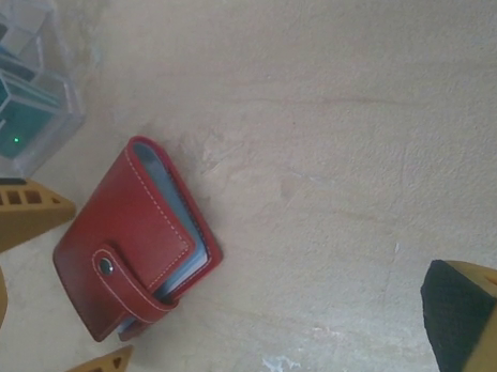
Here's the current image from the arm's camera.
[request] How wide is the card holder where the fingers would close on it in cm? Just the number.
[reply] 7.5
